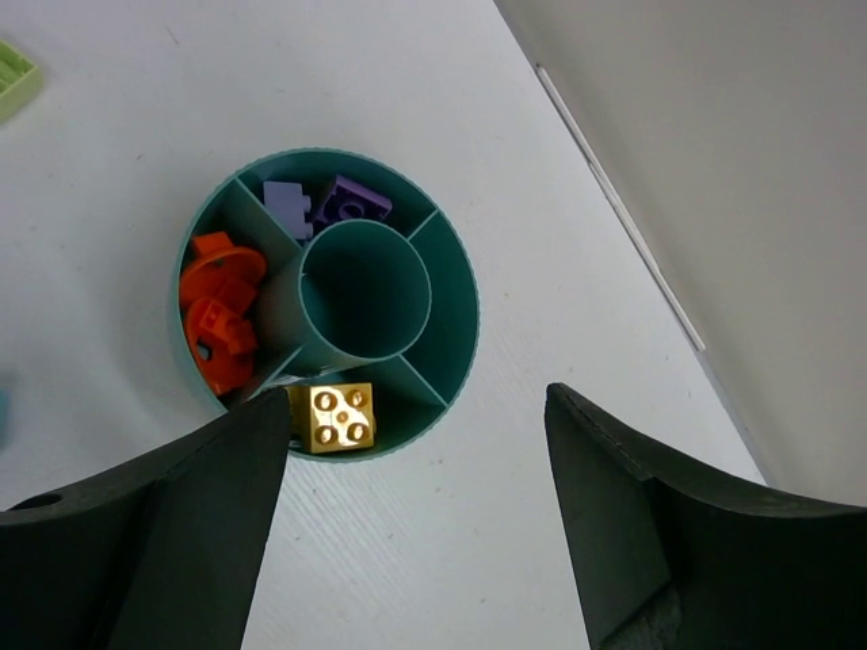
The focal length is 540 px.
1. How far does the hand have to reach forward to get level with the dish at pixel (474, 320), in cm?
11 cm
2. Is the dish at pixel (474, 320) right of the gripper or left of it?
right
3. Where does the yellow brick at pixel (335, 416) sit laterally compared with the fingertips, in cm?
4 cm left
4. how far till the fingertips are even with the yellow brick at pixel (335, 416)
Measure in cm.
5 cm
